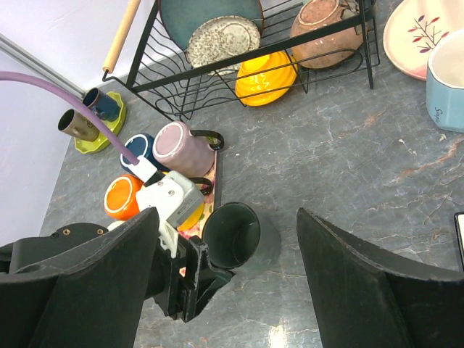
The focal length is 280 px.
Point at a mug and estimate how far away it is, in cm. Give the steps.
Location: (445, 76)
Edge pixels: (445, 37), (445, 129)
Apparent size = 129 - 37 = 92 px
True size ≈ 11.1 cm
Depth = focal length × true size / apparent size = 280 × 11.1 / 92 = 33.8 cm
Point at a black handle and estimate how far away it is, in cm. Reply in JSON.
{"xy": [196, 133], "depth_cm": 49.1}
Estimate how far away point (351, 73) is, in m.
0.480
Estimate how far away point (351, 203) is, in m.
0.401
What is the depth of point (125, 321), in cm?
10.1
